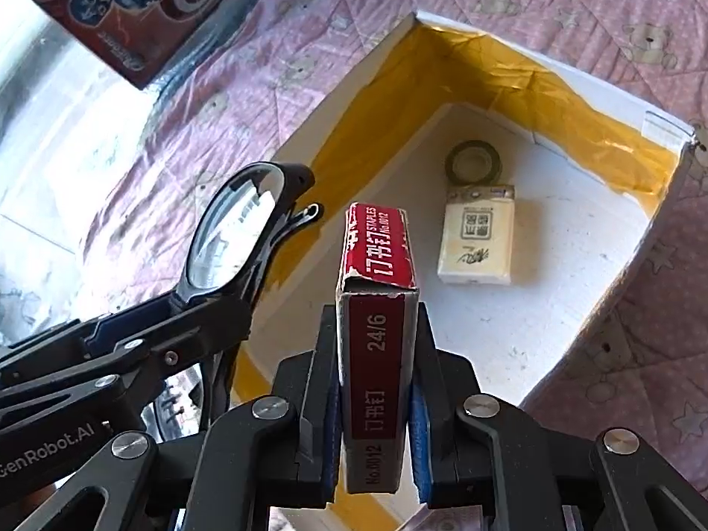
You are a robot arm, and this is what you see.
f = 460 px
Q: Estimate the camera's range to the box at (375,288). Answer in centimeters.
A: Roughly 8.1 cm.
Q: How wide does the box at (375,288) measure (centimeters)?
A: I'd say 1.4 cm.
